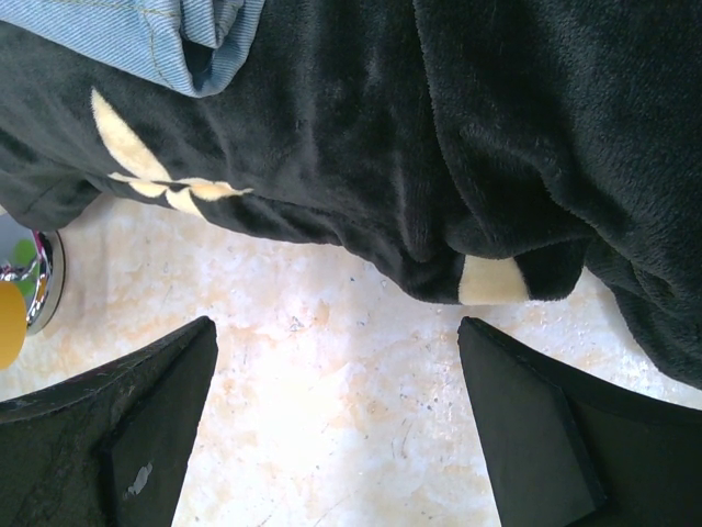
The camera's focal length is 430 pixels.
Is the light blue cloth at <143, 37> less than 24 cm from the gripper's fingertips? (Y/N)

Y

